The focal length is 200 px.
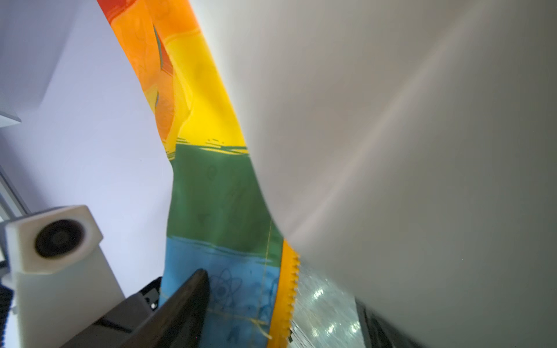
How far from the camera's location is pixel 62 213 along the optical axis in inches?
4.50

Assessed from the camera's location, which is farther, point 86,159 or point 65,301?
point 86,159

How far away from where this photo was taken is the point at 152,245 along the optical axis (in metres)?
0.567

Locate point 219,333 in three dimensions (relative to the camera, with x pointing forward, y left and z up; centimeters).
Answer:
(9.1, 2.9, -7.2)

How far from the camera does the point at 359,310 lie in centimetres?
8.3

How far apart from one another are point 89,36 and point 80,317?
0.646 m

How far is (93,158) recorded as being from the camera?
0.498 meters

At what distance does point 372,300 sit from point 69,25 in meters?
0.766

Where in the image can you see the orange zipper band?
(285, 301)

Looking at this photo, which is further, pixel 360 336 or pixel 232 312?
pixel 360 336

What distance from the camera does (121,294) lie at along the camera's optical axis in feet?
0.434

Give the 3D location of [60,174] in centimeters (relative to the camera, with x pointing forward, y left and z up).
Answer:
(47.4, 53.6, -1.5)

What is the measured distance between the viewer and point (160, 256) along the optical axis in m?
0.579

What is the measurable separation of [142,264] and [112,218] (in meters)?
0.146

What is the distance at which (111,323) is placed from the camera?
119 mm

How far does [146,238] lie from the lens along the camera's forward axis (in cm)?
55.9

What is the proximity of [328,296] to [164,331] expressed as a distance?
0.113 metres

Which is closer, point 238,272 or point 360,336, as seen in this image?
point 238,272
